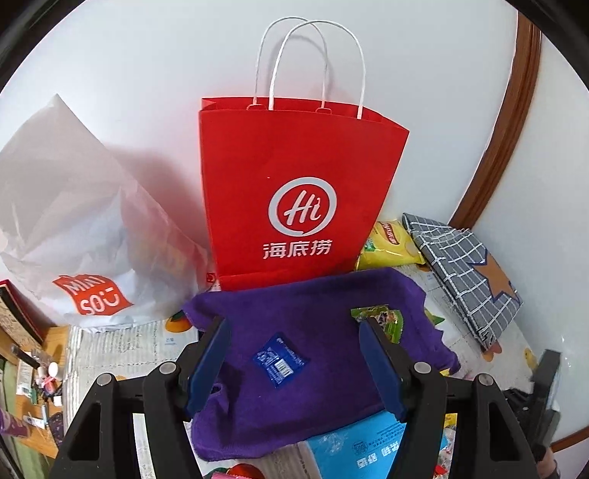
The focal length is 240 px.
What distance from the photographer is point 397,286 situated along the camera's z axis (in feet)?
1.216

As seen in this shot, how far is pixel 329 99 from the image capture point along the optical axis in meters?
0.294

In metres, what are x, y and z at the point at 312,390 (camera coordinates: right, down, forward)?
(0.022, 0.186, 0.248)

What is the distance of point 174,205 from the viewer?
12.71 inches

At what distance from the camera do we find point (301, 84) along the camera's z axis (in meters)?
0.268

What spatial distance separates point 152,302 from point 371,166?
0.311m

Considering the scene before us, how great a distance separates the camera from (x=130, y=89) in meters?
0.190

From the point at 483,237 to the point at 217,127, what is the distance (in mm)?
729

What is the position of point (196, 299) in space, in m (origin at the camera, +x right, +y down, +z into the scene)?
(-0.132, 0.078, 0.289)

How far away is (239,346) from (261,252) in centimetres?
13.1

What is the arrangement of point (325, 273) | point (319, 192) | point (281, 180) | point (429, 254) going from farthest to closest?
1. point (429, 254)
2. point (325, 273)
3. point (319, 192)
4. point (281, 180)

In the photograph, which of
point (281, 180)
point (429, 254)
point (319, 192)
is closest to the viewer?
point (281, 180)

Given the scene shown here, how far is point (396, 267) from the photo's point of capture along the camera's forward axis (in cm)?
44.8

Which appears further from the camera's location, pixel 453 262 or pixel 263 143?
pixel 453 262

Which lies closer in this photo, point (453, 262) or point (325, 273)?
point (325, 273)

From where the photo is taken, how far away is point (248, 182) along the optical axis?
234mm

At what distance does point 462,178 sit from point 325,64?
1.616 feet

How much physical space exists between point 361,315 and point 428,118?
0.384m

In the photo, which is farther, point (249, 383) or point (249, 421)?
point (249, 383)

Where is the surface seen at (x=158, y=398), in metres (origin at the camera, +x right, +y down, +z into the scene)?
(-0.043, 0.048, 0.052)

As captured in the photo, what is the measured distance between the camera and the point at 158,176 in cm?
28.5

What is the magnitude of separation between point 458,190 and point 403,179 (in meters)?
0.248

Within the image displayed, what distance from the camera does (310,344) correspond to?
0.300m
